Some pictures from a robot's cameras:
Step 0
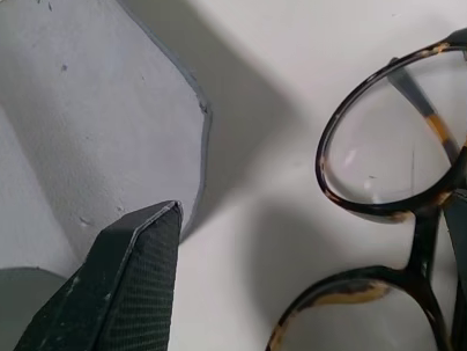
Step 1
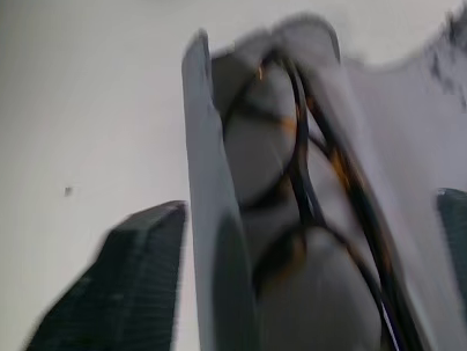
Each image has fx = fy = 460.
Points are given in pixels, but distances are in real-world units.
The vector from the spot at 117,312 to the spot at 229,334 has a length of four centimetres.
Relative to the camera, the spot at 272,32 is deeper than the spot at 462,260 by eleven centimetres.
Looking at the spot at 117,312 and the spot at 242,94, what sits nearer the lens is the spot at 117,312.
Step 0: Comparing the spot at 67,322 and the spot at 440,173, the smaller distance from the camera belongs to the spot at 67,322.
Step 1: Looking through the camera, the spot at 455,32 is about seventeen centimetres away.
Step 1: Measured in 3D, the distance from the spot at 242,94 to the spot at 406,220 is eight centimetres.
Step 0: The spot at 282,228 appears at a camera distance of thirteen centimetres.
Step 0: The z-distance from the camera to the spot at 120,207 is fifteen centimetres.
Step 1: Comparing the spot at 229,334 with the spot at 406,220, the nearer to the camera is the spot at 229,334.
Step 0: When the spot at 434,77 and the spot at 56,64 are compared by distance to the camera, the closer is the spot at 434,77.
